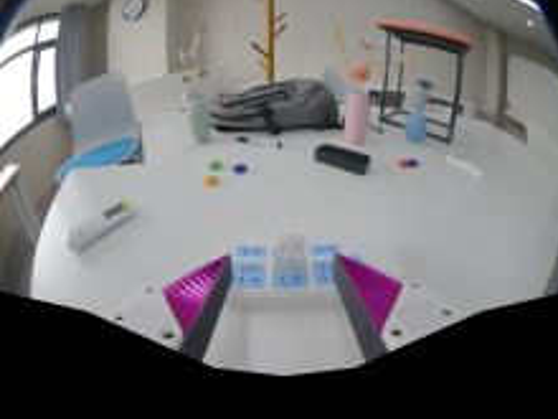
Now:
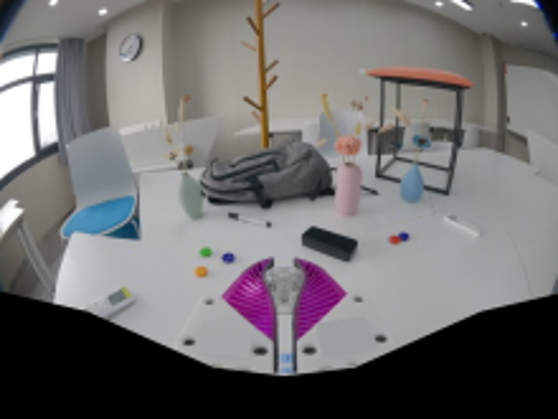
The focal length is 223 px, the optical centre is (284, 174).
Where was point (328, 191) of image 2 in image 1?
[335, 125]
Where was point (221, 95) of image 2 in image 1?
[224, 51]
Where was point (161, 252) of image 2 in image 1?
[167, 169]
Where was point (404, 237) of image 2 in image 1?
[413, 163]
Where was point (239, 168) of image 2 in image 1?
[250, 96]
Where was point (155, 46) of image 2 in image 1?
[160, 6]
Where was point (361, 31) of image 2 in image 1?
[366, 0]
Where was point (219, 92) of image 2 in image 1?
[221, 49]
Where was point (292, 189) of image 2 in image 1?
[302, 118]
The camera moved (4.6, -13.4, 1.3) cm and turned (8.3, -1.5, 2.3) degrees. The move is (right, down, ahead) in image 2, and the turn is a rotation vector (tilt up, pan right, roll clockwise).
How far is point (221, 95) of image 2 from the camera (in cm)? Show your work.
Same point in image 1: (224, 51)
Lens distortion: too large to triangulate
Depth ~ 255.0 cm
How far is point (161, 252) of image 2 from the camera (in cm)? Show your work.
Same point in image 1: (167, 169)
Lens distortion: too large to triangulate
Depth ~ 49.9 cm
